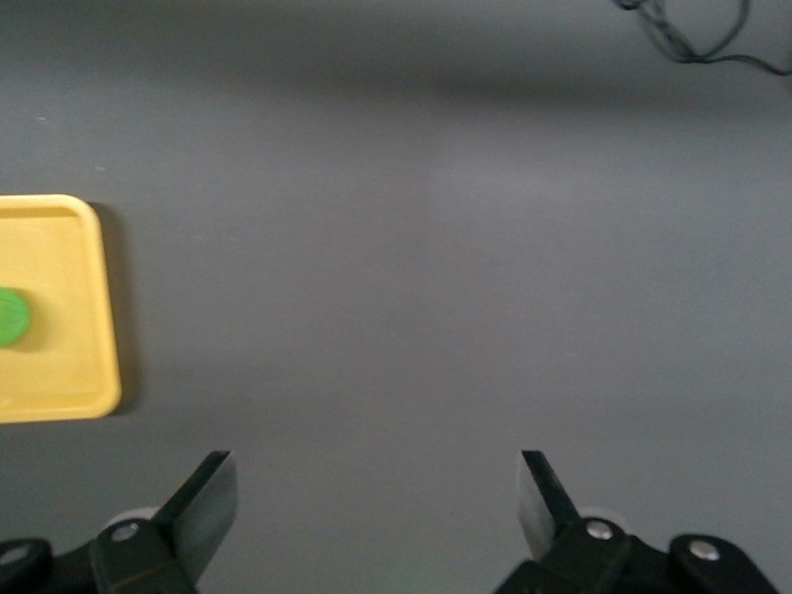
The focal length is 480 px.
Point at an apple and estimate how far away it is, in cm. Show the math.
Location: (10, 317)
Opposite edges: (15, 292), (15, 342)
Size in pixels = 342 - 292 = 50 px
Actual size ≈ 5.9 cm
Distance from the camera = focal length · actual size / size in pixels = 480 · 5.9 / 50 = 56.6 cm
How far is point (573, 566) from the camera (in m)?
0.092
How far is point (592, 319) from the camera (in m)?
0.628
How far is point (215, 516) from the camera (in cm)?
13.6
